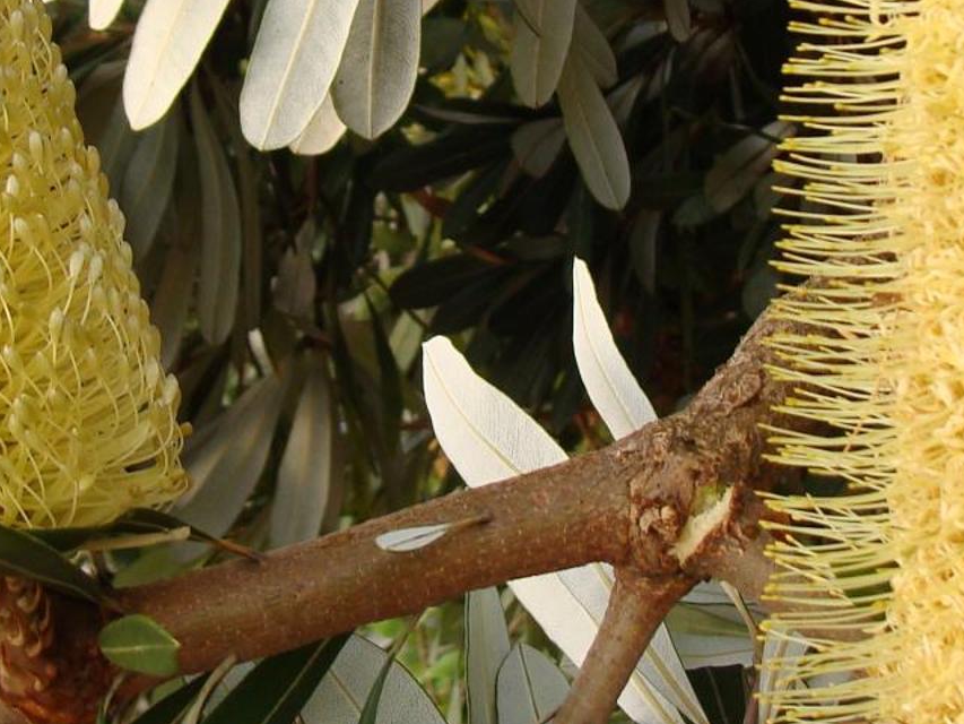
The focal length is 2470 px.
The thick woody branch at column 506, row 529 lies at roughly 34.2 cm from the camera.
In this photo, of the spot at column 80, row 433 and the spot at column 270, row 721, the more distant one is the spot at column 270, row 721.
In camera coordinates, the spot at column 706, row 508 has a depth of 34.2 cm.
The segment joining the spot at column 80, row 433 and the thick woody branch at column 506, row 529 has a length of 6.3 cm.
